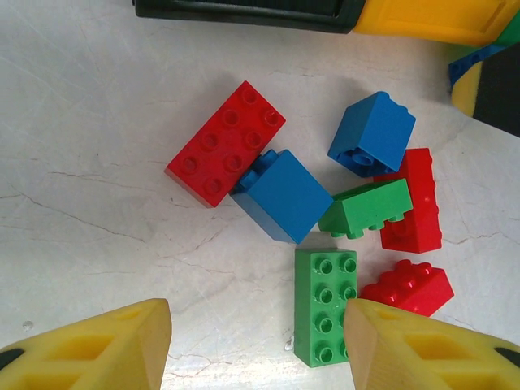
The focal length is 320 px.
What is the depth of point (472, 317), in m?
0.247
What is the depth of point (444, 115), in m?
0.248
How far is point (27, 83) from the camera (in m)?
0.152
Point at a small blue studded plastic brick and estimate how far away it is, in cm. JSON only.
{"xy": [459, 67], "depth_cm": 24.1}
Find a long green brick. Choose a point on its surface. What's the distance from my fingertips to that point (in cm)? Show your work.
Where the fingertips would meet: pixel (258, 316), depth ≈ 9.3 cm
Long green brick: pixel (326, 272), depth ≈ 17.8 cm
Forward = object depth - fingertip depth = 17.8 - 9.3 = 8.5 cm
Right of the fingertips ≈ 3.9 cm
Down from the fingertips ≈ 0.8 cm
Straight-line distance = sqrt(forward^2 + right^2 + down^2) = sqrt(8.5^2 + 3.9^2 + 0.8^2) = 9.4 cm
